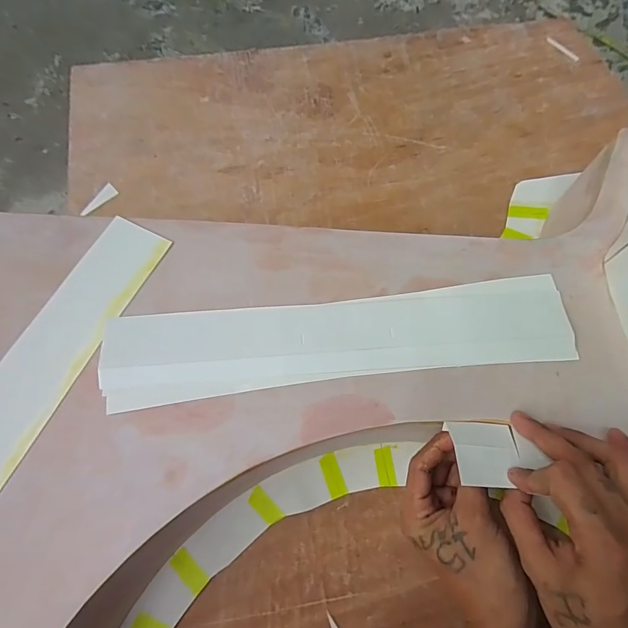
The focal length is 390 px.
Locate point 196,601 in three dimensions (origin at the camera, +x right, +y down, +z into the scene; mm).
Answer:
(-109, 270, 353)

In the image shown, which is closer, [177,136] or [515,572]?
[515,572]

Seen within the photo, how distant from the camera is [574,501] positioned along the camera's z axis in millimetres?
205

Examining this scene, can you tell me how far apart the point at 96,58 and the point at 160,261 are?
928mm

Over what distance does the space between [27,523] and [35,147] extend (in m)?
0.870

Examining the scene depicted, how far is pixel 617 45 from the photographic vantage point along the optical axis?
97.4cm

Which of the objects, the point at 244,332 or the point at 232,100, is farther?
the point at 232,100

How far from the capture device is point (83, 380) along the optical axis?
11.53 inches

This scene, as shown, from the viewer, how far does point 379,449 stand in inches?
15.85

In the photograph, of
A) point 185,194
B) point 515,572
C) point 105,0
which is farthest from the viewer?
point 105,0

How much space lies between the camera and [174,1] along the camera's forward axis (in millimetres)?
1042

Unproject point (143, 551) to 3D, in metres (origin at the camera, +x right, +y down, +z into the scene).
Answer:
(-0.117, 0.164, 0.263)

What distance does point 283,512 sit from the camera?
381 mm

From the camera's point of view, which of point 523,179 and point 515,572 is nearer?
point 515,572

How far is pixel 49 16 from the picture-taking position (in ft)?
3.306

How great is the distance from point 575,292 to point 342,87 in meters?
0.444

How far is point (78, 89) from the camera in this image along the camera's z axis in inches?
23.05

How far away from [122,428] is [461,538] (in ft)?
0.835

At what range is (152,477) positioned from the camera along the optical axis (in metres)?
0.266

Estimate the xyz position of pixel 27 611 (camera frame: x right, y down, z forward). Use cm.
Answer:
(-17.9, 18.8, 24.2)

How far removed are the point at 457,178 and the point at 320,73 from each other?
25.8 cm

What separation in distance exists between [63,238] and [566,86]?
0.698 meters

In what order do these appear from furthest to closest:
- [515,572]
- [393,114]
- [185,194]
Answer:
[393,114]
[185,194]
[515,572]
